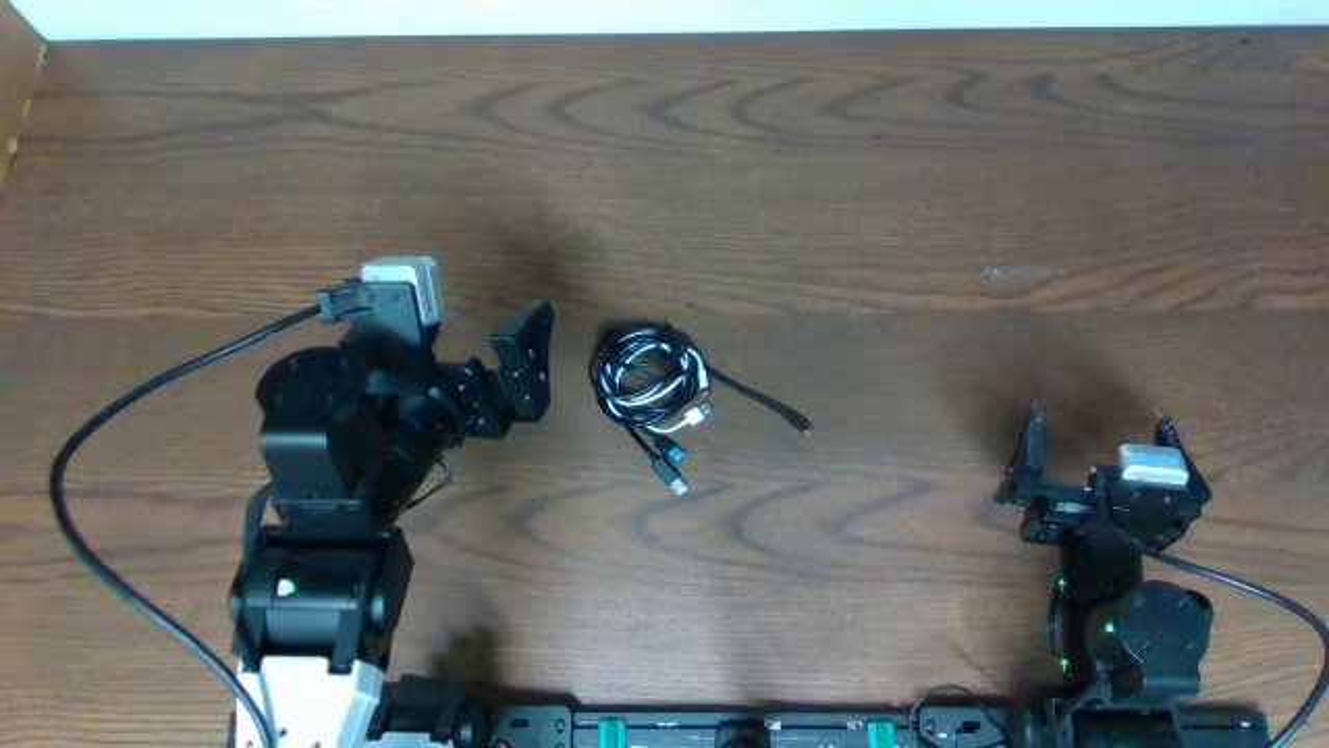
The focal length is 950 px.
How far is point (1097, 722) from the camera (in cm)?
63.7
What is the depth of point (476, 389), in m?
0.602
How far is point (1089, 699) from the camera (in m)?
0.638
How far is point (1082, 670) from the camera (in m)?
0.651
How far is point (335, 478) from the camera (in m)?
0.499
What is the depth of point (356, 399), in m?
0.502
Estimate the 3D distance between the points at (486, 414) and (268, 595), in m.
0.175
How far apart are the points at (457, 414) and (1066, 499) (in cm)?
43.7
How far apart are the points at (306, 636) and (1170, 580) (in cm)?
51.4
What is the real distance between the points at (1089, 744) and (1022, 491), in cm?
17.7
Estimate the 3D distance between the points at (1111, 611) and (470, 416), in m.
0.428
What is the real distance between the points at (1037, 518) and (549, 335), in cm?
37.8
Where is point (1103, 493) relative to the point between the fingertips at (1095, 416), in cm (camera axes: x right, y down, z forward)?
-2.2, 5.3, -6.1
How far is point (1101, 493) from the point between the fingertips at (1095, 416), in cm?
8.4
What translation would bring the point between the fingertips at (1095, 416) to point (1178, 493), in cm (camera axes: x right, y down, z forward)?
3.7, 5.4, -5.2
